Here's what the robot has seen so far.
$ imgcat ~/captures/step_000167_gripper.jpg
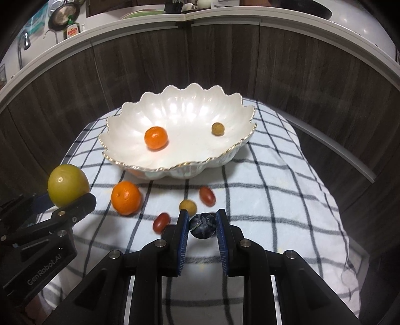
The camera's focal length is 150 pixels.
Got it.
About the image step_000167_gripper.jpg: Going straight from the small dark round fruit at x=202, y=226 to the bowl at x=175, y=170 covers 8.3 centimetres.
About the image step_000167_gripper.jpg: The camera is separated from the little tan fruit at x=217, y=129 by 28.7 centimetres.
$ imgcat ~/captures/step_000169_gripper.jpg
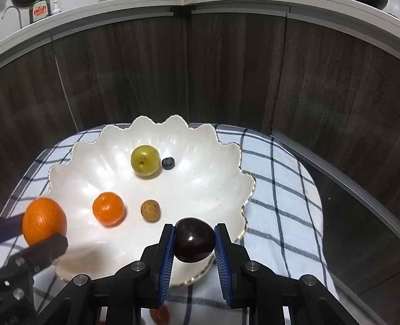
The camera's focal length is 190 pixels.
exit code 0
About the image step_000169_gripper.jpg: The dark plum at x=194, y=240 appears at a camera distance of 10.2 centimetres.
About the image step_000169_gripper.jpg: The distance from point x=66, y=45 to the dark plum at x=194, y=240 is 58.9 centimetres.
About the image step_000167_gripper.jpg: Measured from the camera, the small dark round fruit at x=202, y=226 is 11.0 centimetres away.
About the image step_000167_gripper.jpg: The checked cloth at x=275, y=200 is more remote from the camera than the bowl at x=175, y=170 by 2.9 centimetres.
